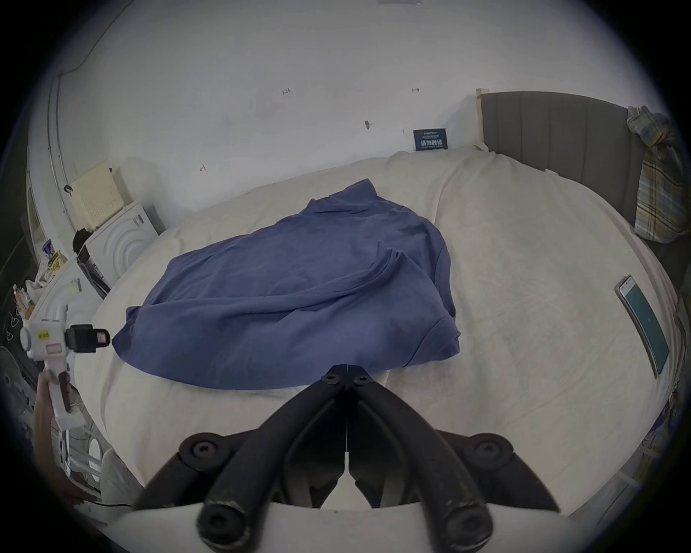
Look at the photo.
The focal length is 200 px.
depth reading for the spot at pixel 299,340:
0.178 meters
camera range to the spot at pixel 272,392:
0.165 meters
far object the spot at pixel 375,172 vs the spot at pixel 252,412:
the spot at pixel 375,172
